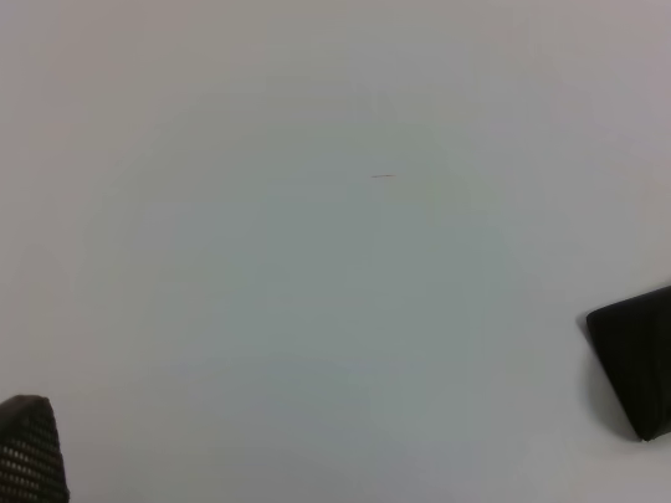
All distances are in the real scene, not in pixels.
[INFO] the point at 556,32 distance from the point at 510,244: 18.0 centimetres
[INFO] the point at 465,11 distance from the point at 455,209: 17.1 centimetres
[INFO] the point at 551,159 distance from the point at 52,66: 32.5 centimetres
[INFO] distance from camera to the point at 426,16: 52.9 centimetres
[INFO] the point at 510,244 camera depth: 42.4 centimetres
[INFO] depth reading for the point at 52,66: 50.6 centimetres
